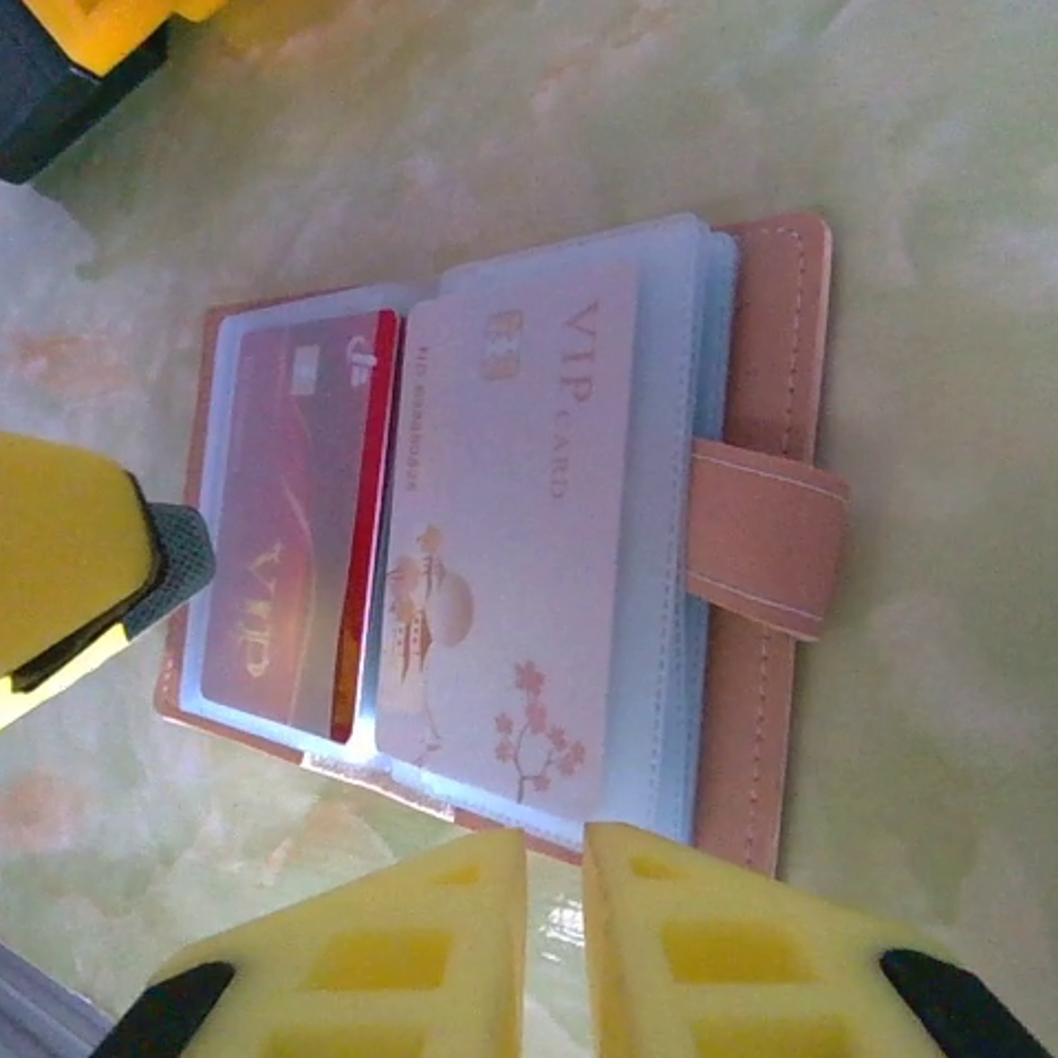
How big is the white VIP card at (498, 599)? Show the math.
True size ≈ 8.5 cm
Opposite edges: (485, 790), (522, 283)
Size in the image = √((522 − 485)² + (790 − 283)²) = 508 px
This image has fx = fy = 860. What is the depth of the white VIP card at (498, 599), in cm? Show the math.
Distance from the camera = focal length × true size ÷ size in the image = 860 × 8.5 ÷ 508 = 14.4 cm
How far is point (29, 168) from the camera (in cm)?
30.1
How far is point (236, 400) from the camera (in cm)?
20.0
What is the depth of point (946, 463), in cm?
11.5
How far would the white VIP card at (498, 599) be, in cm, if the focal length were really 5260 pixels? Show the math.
Distance from the camera = focal length × true size ÷ size in the image = 5260 × 8.5 ÷ 508 = 88.0 cm
